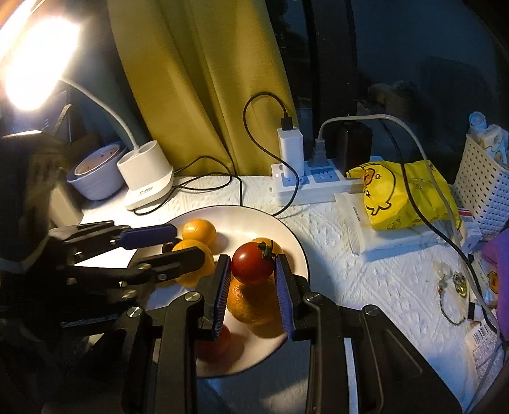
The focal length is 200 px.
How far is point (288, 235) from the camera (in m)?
0.179
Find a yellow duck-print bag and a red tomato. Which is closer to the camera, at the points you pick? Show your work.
Yellow duck-print bag: at (404, 194), depth ~ 14.1 cm
Red tomato: at (252, 262), depth ~ 11.2 cm
Depths: 11.2 < 14.1
Closer: red tomato
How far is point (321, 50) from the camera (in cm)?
20.0
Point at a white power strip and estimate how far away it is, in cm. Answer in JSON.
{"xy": [305, 188], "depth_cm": 23.5}
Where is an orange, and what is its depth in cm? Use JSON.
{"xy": [251, 302], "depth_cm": 12.1}
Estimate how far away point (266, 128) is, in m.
0.252
